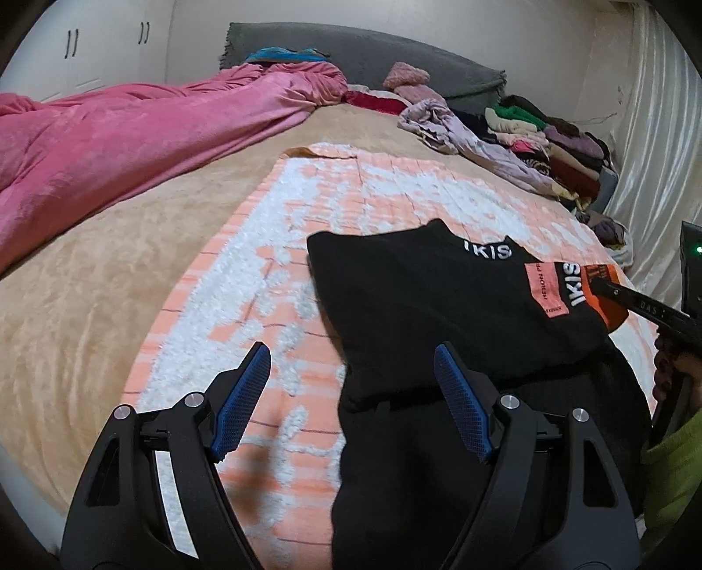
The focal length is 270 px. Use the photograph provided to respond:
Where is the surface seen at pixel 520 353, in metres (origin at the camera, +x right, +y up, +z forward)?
(0.141, -0.062, 0.187)

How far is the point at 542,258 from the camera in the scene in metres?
0.373

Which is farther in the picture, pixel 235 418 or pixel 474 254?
pixel 474 254

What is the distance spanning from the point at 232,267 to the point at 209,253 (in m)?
0.034

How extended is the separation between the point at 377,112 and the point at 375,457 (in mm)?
1547

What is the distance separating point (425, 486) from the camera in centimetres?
11.6

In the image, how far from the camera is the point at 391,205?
1.242 ft

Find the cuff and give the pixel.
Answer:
(607, 298)

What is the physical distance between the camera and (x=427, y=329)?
186 mm

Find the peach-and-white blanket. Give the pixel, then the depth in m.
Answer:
[271,280], 0.228 m

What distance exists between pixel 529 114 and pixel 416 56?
0.893m

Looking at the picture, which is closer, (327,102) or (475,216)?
(475,216)

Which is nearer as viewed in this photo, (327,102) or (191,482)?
(191,482)

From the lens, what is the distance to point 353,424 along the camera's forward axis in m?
0.146

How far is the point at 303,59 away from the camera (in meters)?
1.293

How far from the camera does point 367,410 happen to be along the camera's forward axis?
0.497 ft

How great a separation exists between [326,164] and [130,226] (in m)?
0.346

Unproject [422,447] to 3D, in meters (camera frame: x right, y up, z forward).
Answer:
(0.043, -0.101, 0.136)

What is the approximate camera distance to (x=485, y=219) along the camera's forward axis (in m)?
0.427

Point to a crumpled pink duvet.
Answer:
(132, 145)
